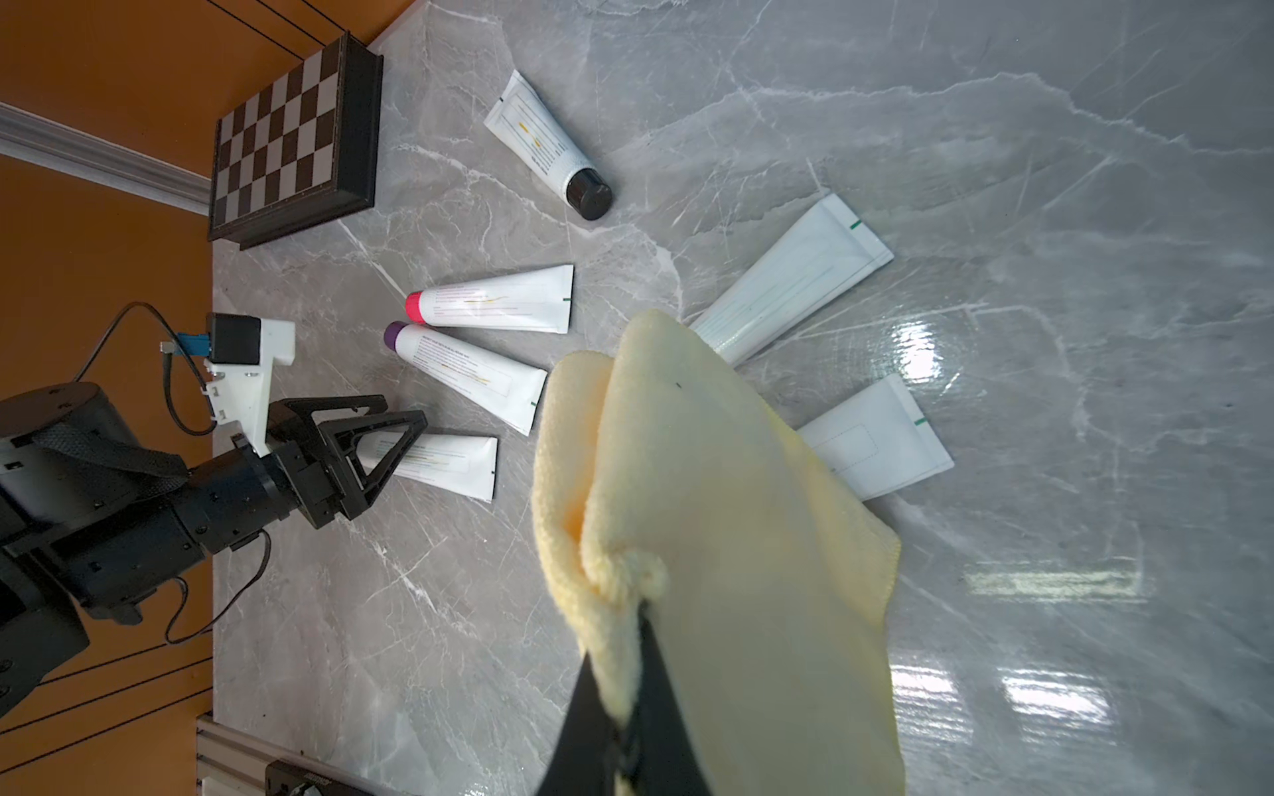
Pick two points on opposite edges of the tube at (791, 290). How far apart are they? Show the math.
Physical span ≈ 4.2 cm
Opposite edges: (760, 257), (812, 313)
Span in pixels = √((812 − 760)² + (313 − 257)²) = 76 px
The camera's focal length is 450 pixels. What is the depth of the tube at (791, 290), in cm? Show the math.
Distance = focal length × physical span / span in pixels = 450 × 4.2 / 76 = 24.9 cm
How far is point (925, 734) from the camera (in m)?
0.22
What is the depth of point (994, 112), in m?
0.22
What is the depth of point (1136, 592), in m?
0.19
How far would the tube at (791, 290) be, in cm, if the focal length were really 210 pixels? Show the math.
Distance = focal length × physical span / span in pixels = 210 × 4.2 / 76 = 11.6 cm
